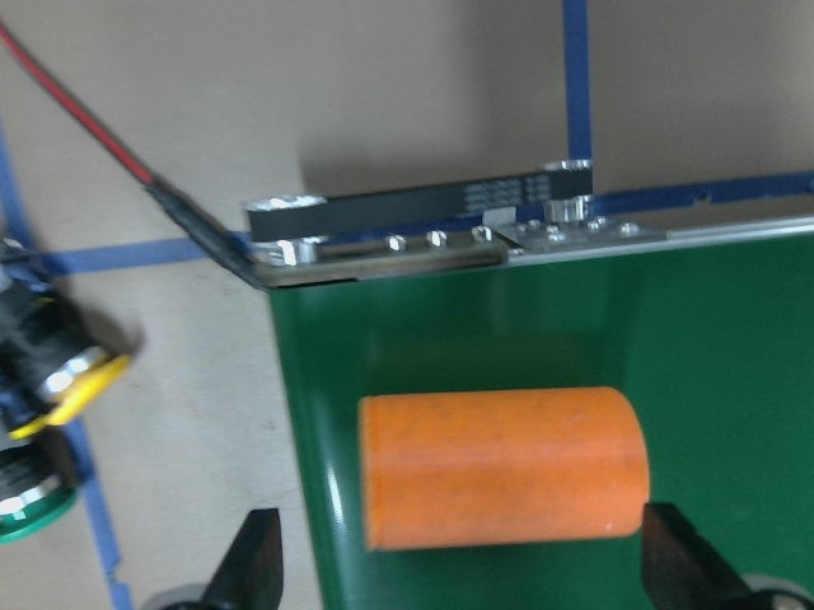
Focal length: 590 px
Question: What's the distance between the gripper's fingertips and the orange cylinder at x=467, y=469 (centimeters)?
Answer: About 3.1 centimeters

